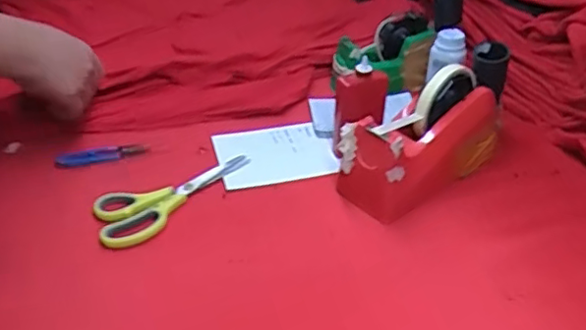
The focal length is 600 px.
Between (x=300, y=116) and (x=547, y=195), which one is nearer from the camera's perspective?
(x=547, y=195)

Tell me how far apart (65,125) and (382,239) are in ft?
1.271

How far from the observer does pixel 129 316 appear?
583 millimetres

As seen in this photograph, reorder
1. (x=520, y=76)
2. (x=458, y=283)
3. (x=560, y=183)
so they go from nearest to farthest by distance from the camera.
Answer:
(x=458, y=283)
(x=560, y=183)
(x=520, y=76)

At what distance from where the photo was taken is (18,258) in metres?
0.585

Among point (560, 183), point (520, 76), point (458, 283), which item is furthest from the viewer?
point (520, 76)

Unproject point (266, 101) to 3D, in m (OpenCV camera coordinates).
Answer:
(-0.033, -0.081, 0.772)

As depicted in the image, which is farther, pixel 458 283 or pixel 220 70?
pixel 220 70

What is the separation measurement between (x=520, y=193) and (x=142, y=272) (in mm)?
405

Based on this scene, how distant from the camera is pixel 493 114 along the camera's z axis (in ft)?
2.188

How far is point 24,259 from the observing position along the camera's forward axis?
1.922 ft

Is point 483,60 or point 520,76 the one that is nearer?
point 483,60

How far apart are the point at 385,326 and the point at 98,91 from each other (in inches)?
17.17

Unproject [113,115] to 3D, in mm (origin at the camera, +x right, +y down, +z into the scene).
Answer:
(-220, -61, 740)

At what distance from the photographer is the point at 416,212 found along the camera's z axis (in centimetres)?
62.3

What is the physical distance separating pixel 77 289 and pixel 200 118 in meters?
0.273

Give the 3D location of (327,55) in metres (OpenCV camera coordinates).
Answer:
(0.051, -0.160, 0.884)

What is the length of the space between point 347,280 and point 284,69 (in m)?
0.341

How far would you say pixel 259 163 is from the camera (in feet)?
2.237

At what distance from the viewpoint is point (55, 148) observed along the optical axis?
2.371 ft

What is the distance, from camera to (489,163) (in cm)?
69.3

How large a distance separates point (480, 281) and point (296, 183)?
219 millimetres

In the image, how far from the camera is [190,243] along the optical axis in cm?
61.1
